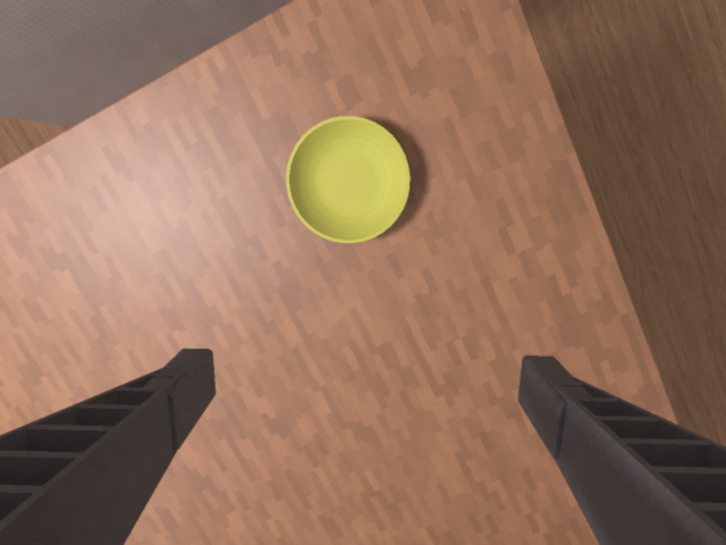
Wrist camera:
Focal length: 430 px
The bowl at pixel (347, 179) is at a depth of 41.8cm.
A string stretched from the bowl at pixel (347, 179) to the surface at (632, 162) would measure 121.0cm.
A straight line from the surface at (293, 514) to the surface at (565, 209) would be 45.1cm long.
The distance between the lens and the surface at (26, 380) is 49.0cm.
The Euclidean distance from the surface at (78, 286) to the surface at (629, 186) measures 140.9cm.
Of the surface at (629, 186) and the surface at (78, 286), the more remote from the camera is the surface at (629, 186).
